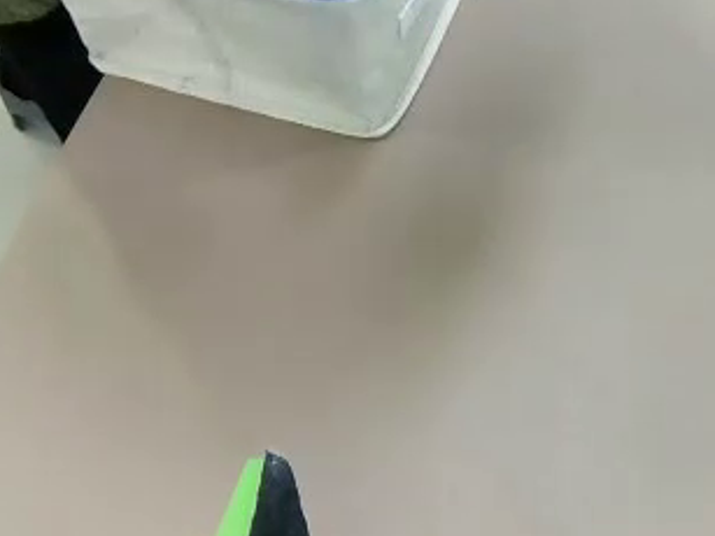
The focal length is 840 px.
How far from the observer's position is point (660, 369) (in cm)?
51.0

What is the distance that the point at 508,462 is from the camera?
500 millimetres

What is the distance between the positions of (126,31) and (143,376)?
255 mm

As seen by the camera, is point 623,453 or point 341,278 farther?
point 341,278

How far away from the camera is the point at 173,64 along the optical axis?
0.621 m

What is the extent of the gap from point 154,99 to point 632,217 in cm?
37.7

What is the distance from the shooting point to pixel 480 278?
0.554 meters

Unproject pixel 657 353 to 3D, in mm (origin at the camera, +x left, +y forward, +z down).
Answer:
(-191, 515, 56)

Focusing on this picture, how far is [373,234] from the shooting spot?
57.7cm

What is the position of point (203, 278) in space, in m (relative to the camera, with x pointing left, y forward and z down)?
(0.107, 0.579, 0.008)

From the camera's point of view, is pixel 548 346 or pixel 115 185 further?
pixel 115 185

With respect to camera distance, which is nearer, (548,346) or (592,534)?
(592,534)

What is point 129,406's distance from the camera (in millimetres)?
547

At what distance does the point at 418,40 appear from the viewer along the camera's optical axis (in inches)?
23.58

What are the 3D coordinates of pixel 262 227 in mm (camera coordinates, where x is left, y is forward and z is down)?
(67, 591, -28)

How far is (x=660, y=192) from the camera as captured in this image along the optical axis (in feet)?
1.846

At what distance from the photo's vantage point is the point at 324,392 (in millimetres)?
534

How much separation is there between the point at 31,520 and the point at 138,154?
0.925 ft

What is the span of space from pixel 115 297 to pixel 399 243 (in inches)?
8.03

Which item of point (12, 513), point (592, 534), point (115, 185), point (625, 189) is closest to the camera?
point (592, 534)

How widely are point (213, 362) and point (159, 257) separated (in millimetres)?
91

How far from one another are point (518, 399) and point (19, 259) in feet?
1.234

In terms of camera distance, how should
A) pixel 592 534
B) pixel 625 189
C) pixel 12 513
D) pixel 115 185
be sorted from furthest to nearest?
pixel 115 185 → pixel 625 189 → pixel 12 513 → pixel 592 534
